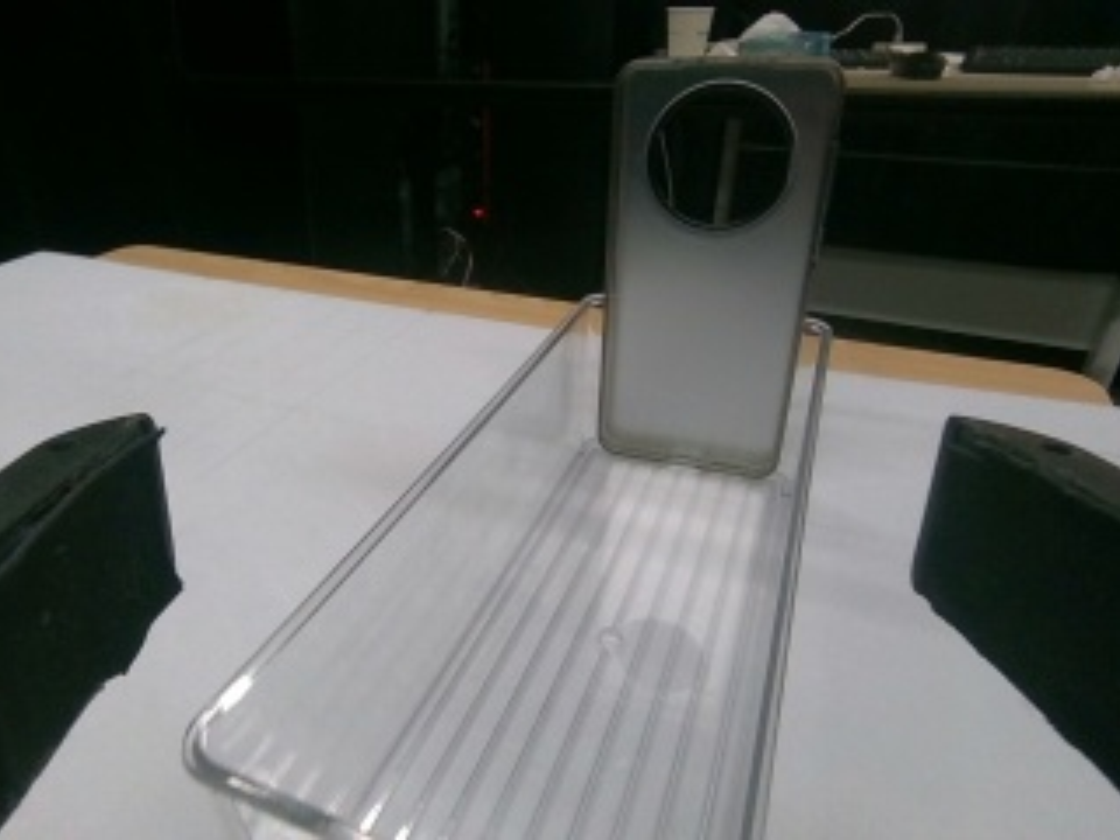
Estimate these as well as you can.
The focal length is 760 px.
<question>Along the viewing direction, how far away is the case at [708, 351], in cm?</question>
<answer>32.2</answer>
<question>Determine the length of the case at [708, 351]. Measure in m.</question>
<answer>0.167</answer>
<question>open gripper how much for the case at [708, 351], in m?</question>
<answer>0.081</answer>
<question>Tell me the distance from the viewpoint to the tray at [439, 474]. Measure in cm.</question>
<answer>21.9</answer>
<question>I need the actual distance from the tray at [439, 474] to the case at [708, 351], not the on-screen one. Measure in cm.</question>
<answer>15.6</answer>
